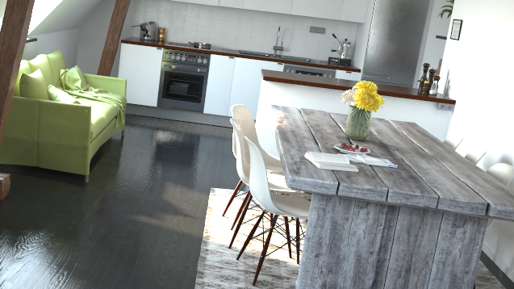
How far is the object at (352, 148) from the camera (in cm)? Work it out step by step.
Edges: (335, 146), (368, 149)
Actual size ≈ 18.9 cm
Size in the image = √((368 - 335)² + (149 - 146)²) = 33 px
Focal length ≈ 720 px
Depth = focal length × actual size / size in the image = 720 × 18.9 / 33 = 412.4 cm
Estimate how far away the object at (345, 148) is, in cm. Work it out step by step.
Edges: (328, 144), (358, 146)
Actual size ≈ 17.2 cm
Size in the image = √((358 - 328)² + (146 - 144)²) = 30 px
Depth = focal length × actual size / size in the image = 720 × 17.2 / 30 = 412.8 cm
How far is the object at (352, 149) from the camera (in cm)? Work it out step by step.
Edges: (335, 148), (370, 150)
Actual size ≈ 19.6 cm
Size in the image = √((370 - 335)² + (150 - 148)²) = 35 px
Depth = focal length × actual size / size in the image = 720 × 19.6 / 35 = 403.2 cm
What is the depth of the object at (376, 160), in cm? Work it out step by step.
Edges: (357, 156), (397, 166)
Actual size ≈ 22.2 cm
Size in the image = √((397 - 357)² + (166 - 156)²) = 41 px
Depth = focal length × actual size / size in the image = 720 × 22.2 / 41 = 389.9 cm
